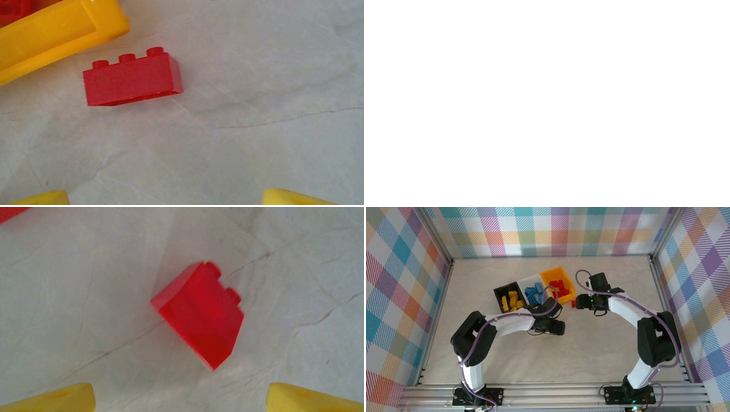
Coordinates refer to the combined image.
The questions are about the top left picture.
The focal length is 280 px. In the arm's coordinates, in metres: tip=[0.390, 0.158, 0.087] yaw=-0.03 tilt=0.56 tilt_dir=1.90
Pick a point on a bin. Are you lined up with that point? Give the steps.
Bin: at (44, 36)
Going straight down, the gripper lands at: (190, 166)
Offset right in the image ≈ -0.071 m
Offset up in the image ≈ 0.073 m
Image right, in the arm's axes = (cos(yaw), sin(yaw)) = (cos(-0.03), sin(-0.03)) = (1.000, -0.030)
Image up, in the arm's axes = (-sin(yaw), cos(yaw)) = (0.030, 1.000)
Move = offset right × image right + offset up × image up = -0.071 × (1.000, -0.030) + 0.073 × (0.030, 1.000) = (-0.069, 0.075) m
New position = tip + move = (0.390, 0.158) + (-0.069, 0.075) = (0.321, 0.233) m
Distance to move = √((-0.069)² + 0.075²) = 0.102 m
Lined up (within 0.02 m)? 0.102 ≥ 0.02, so no
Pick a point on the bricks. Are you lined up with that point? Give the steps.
Bricks: at (133, 78)
Going straight down, the gripper lands at: (190, 166)
Offset right in the image ≈ -0.024 m
Offset up in the image ≈ 0.049 m
Image right, in the arm's axes = (cos(yaw), sin(yaw)) = (cos(-0.03), sin(-0.03)) = (1.000, -0.030)
Image up, in the arm's axes = (-sin(yaw), cos(yaw)) = (0.030, 1.000)
Move = offset right × image right + offset up × image up = -0.024 × (1.000, -0.030) + 0.049 × (0.030, 1.000) = (-0.023, 0.050) m
New position = tip + move = (0.390, 0.158) + (-0.023, 0.050) = (0.367, 0.208) m
Distance to move = √((-0.023)² + 0.050²) = 0.055 m
Lined up (within 0.02 m)? 0.055 ≥ 0.02, so no
